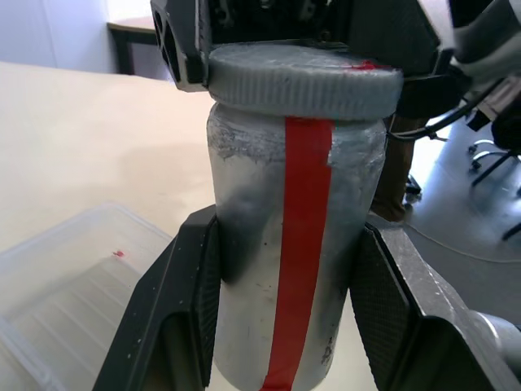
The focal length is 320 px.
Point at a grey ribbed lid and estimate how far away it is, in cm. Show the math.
Pixel: (273, 79)
Opposite edges: (209, 75), (402, 86)
Span in pixels = sqrt((402 - 209)**2 + (86 - 75)**2) = 193 px
Actual span ~ 3.9 cm
Distance from the camera = focal length * actual span / span in pixels = 320 * 3.9 / 193 = 6.5 cm
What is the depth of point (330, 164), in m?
0.064
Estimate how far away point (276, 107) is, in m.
0.061
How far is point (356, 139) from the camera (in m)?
0.064
